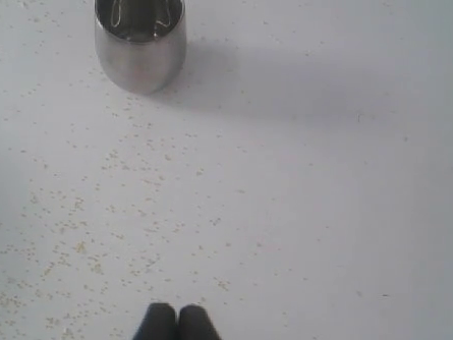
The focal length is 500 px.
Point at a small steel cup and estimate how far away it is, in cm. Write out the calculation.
Position in the image: (138, 33)
Opposite edges: (96, 47), (185, 47)
Apparent size = 185 − 96 = 89 px
Real size ≈ 7.7 cm
Depth = focal length × real size ÷ apparent size = 500 × 7.7 ÷ 89 = 43.3 cm
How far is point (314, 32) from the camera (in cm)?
49.8
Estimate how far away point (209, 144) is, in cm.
45.2
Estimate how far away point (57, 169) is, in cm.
43.8
